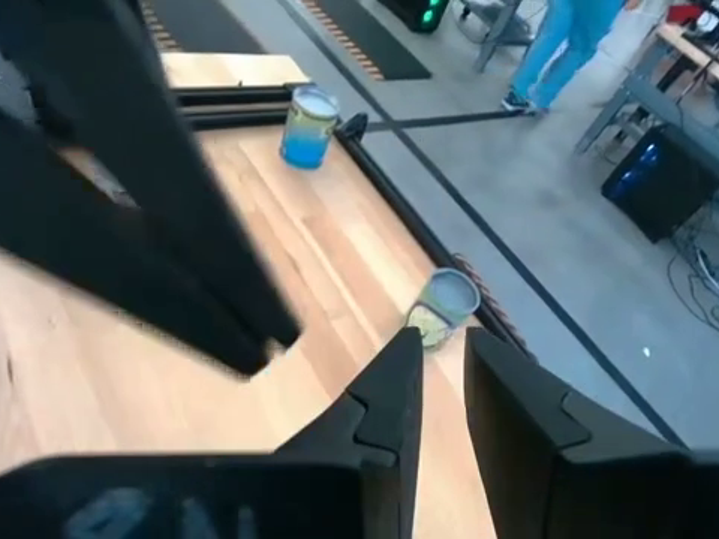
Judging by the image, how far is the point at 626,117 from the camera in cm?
294.5

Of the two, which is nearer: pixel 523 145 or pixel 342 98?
pixel 342 98

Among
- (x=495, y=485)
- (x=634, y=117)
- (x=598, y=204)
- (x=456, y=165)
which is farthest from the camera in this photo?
(x=634, y=117)

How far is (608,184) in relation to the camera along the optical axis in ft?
9.02

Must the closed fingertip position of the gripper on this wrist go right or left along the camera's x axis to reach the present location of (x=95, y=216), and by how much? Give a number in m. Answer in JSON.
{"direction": "left", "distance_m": 0.049}

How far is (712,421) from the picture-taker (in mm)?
1853

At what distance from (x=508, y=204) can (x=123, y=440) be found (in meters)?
2.22

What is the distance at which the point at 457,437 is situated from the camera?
20.59 inches

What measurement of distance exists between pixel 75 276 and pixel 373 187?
2.347 feet

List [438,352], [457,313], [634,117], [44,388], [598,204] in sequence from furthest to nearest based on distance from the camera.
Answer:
[634,117], [598,204], [438,352], [457,313], [44,388]

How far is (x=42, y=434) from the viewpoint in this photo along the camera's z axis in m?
0.41

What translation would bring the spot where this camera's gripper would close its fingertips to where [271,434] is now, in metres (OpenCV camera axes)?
(-0.103, 0.139, 0.360)

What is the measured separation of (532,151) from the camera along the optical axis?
9.238 feet

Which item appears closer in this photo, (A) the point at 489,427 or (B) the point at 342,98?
(A) the point at 489,427

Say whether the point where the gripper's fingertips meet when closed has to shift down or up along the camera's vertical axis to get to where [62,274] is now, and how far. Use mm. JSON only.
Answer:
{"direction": "up", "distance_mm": 17}

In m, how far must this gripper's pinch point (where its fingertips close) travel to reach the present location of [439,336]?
0.46

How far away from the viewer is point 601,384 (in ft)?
5.88

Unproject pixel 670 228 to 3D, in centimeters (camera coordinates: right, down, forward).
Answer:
(175.0, -23.2, 253.9)

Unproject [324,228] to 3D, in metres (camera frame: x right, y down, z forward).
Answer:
(-0.045, -0.057, 0.668)

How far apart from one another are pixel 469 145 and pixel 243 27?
4.413 ft

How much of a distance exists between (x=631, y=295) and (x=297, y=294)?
2.15 metres

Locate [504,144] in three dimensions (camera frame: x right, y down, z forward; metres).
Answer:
(0.851, -0.733, 2.747)

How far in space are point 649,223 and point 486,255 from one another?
1.27 meters

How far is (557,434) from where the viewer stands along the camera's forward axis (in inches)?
2.43

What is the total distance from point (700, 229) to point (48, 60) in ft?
11.17

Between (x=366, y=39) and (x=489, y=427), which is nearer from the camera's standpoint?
(x=489, y=427)

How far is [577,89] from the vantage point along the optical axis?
3.78 metres
